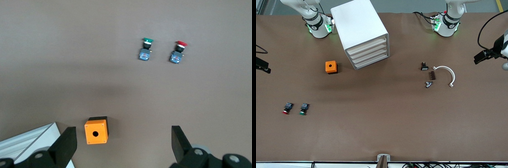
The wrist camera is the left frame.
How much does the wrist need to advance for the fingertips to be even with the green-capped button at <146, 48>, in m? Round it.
around 0.43 meters
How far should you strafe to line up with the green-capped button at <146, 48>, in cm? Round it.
6 centimeters right
